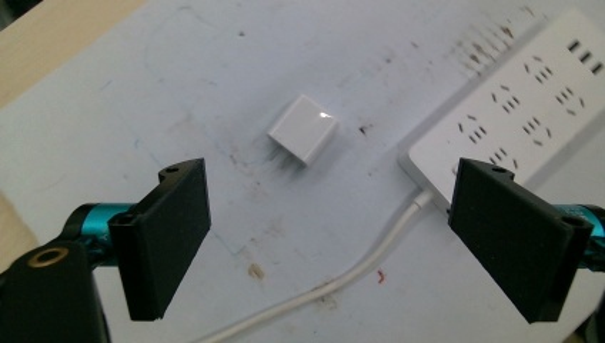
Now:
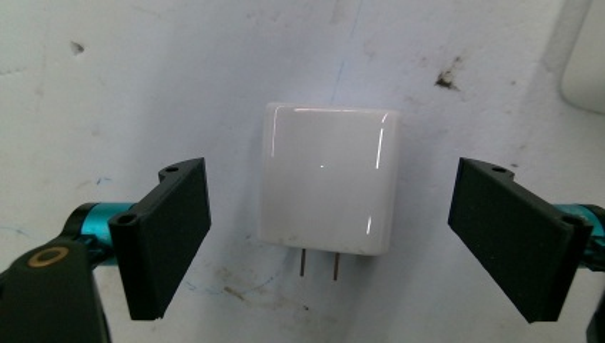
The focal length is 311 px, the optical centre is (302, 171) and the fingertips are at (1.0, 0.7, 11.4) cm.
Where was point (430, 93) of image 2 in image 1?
[355, 130]
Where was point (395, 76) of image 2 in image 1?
[347, 117]
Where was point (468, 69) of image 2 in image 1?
[373, 131]
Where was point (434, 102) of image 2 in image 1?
[355, 134]
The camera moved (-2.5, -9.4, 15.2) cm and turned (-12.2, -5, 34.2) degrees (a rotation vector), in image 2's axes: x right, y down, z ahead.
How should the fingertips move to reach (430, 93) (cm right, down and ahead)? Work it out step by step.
In image 1: (355, 130)
Lens distortion: small
With the camera's turn undone = (355, 130) rotated by (12.2, 5, -34.2) degrees = (331, 29)
Shift in x = 331 - 430 = -99 px
Pixels from centre = 331 - 302 = 29 px
Depth = (focal length * move right - pixels from centre * move ahead) / shift = (311 * (-2.5) - 29 * 15.2) / (-99) = (-777.5 - 440.8) / (-99) = -1218.3 / (-99) = 12.3 cm
Right of the camera = (x - centre x) * depth / focal length = (430 - 302) * 12.3 / 311 = 5.1 cm
Down from the camera = (y - centre y) * depth / focal length = (93 - 171) * 12.3 / 311 = -3.1 cm
Offset = (right, down, depth) - fingertips = (5.1, -3.1, 12.3) - (1.0, 0.7, 11.4) = (4.1, -3.8, 0.9) cm
Would the fingertips close on that exact spot? no
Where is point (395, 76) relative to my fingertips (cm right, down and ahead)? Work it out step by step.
In image 1: (347, 117)
Lens distortion: small
With the camera's turn undone = (347, 117) rotated by (12.2, 5, -34.2) degrees = (316, 22)
Shift in x = 316 - 395 = -79 px
Pixels from centre = 316 - 302 = 14 px
Depth = (focal length * move right - pixels from centre * move ahead) / shift = (311 * (-2.5) - 14 * 15.2) / (-79) = (-777.5 - 212.8) / (-79) = -990.3 / (-79) = 12.5 cm
Right of the camera = (x - centre x) * depth / focal length = (395 - 302) * 12.5 / 311 = 3.7 cm
Down from the camera = (y - centre y) * depth / focal length = (76 - 171) * 12.5 / 311 = -3.8 cm
Offset = (right, down, depth) - fingertips = (3.7, -3.8, 12.5) - (1.0, 0.7, 11.4) = (2.7, -4.5, 1.1) cm
Would the fingertips close on that exact spot? no
